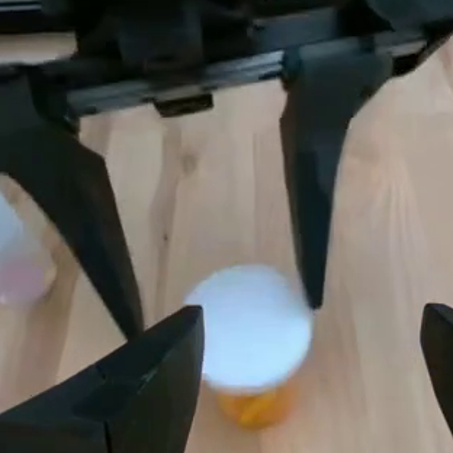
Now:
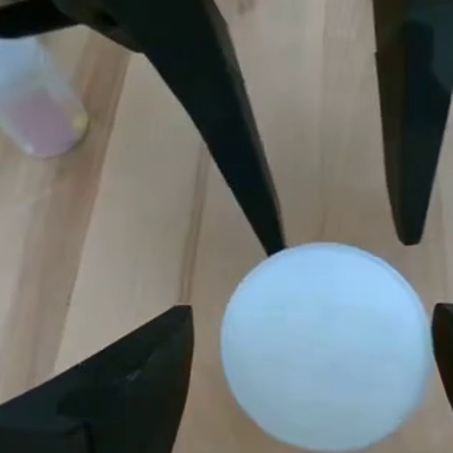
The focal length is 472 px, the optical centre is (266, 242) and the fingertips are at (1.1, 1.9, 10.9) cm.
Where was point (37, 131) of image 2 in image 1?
[9, 286]
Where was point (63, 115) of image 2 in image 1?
[36, 269]
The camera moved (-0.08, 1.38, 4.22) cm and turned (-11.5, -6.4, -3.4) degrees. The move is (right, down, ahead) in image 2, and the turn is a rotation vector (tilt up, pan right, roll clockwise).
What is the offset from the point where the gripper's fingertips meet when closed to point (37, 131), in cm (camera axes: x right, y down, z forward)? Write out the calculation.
Same point in image 1: (9, 286)
Lens distortion: small
Corrected for the turn = (9, 286) rotated by (11.5, 6.4, 3.4) degrees = (74, 178)
Shift in y = 178 - 131 = 47 px
Pixels from centre = 178 - 242 = -64 px
Depth = (focal length · move down - pixels from centre · move ahead) / shift = (472 · 1.38 - (-64) · 4.22) / 47 = (651.36 - (-270.08)) / 47 = 921.44 / 47 = 19.6 cm
Right of the camera = (x - centre x) · depth / focal length = (37 - 266) · 19.6 / 472 = -9.5 cm
Down from the camera = (y - centre y) · depth / focal length = (131 - 242) · 19.6 / 472 = -4.6 cm
Offset = (right, down, depth) - fingertips = (-9.5, -4.6, 19.6) - (1.1, 1.9, 10.9) = (-10.6, -6.5, 8.7) cm
If I closed now, would that point be between the fingertips? no
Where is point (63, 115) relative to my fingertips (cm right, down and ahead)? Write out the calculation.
Same point in image 1: (36, 269)
Lens distortion: small
Corrected for the turn = (36, 269) rotated by (11.5, 6.4, 3.4) degrees = (98, 163)
Shift in y = 163 - 115 = 48 px
Pixels from centre = 163 - 242 = -79 px
Depth = (focal length · move down - pixels from centre · move ahead) / shift = (472 · 1.38 - (-79) · 4.22) / 48 = (651.36 - (-333.38)) / 48 = 984.74 / 48 = 20.5 cm
Right of the camera = (x - centre x) · depth / focal length = (63 - 266) · 20.5 / 472 = -8.8 cm
Down from the camera = (y - centre y) · depth / focal length = (115 - 242) · 20.5 / 472 = -5.5 cm
Offset = (right, down, depth) - fingertips = (-8.8, -5.5, 20.5) - (1.1, 1.9, 10.9) = (-9.9, -7.4, 9.6) cm
If I closed now, would that point be between the fingertips? no
